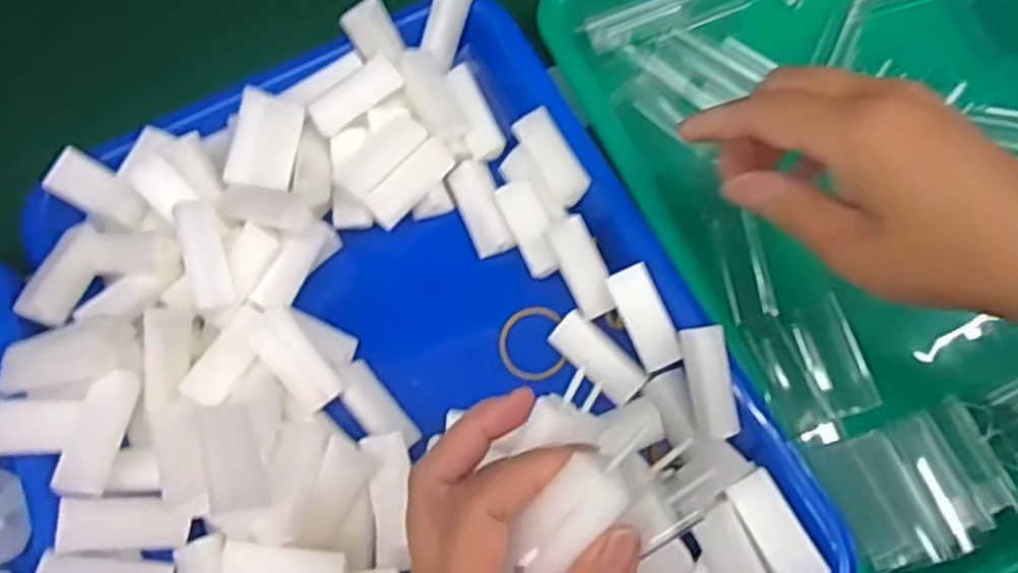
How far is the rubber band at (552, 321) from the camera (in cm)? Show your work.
Edges: (531, 306), (531, 382)
Actual size ≈ 3.5 cm
Apparent size = 382 - 306 = 76 px
Focal length ≈ 770 px
Distance from the camera = focal length · actual size / apparent size = 770 · 3.5 / 76 = 35.5 cm
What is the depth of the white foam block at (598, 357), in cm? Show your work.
Edges: (559, 322), (636, 393)
Actual size ≈ 4.7 cm
Apparent size = √((636 - 559)² + (393 - 322)²) = 105 px
Distance from the camera = focal length · actual size / apparent size = 770 · 4.7 / 105 = 34.5 cm
